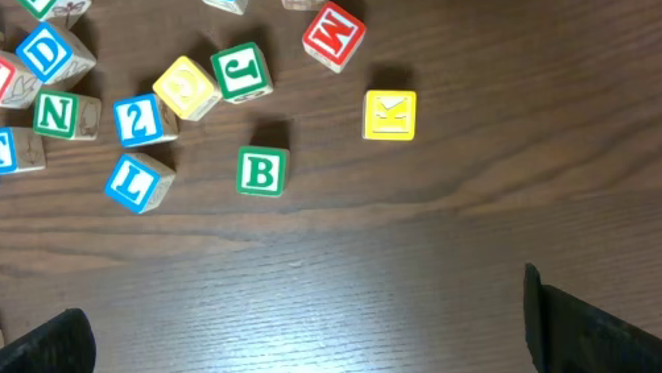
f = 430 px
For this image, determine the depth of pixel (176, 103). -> Roughly 10.6 in.
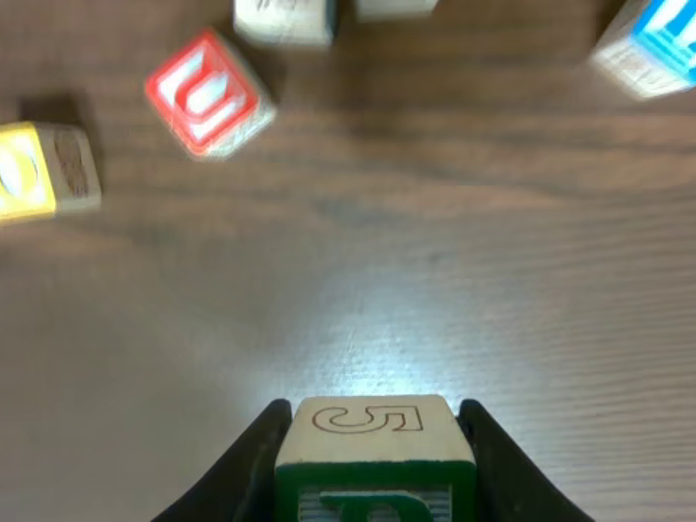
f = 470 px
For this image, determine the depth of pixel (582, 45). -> Roughly 7.0 in.
